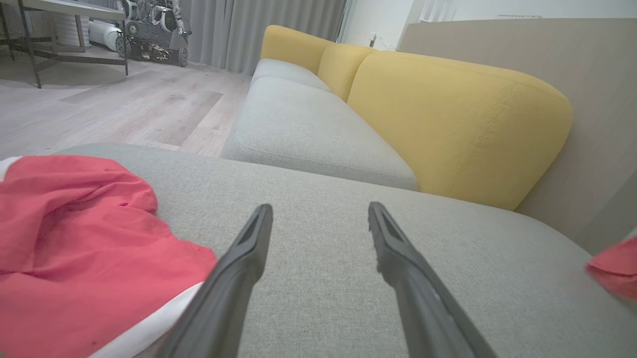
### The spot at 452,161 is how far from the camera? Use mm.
679

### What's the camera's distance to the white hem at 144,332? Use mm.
146

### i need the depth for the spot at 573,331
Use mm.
277

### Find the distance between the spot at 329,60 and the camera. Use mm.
2177

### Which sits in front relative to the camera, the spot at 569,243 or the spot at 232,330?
spot at 232,330

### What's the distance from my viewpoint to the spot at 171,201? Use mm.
288

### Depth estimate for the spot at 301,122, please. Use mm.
751

